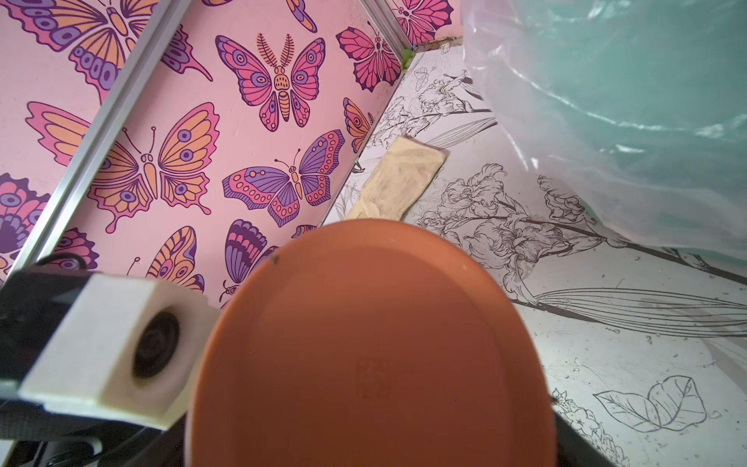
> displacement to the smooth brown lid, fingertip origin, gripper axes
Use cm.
right by 0 / up by 3 / back by 2
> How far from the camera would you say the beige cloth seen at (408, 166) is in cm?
48
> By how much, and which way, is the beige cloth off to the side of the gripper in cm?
right by 7
